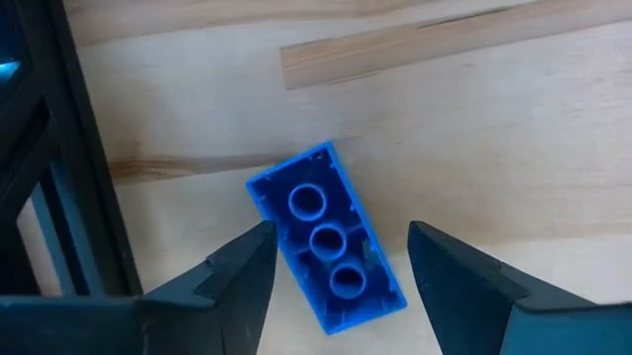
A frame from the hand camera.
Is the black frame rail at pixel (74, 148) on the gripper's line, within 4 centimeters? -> no
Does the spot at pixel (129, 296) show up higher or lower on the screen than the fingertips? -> lower
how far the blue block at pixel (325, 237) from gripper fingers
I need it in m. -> 0.010 meters
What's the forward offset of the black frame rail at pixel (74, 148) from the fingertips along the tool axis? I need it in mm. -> 24 millimeters
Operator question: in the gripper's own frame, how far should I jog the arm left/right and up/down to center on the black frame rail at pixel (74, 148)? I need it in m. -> 0.106 meters left, then 0.025 meters up
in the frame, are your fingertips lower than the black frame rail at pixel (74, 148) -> yes
